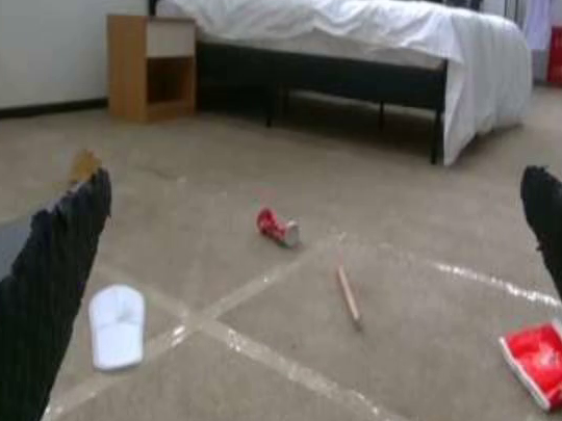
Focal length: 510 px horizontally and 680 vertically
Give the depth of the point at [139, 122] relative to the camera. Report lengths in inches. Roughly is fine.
The depth is 109 in.
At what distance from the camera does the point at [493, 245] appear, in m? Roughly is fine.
It's roughly 1.48 m from the lens.
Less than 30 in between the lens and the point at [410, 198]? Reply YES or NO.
NO
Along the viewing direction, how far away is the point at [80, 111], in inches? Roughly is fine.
The depth is 116 in.
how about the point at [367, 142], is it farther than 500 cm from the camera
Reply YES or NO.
NO
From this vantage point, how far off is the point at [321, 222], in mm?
Roughly 1569 mm from the viewpoint.
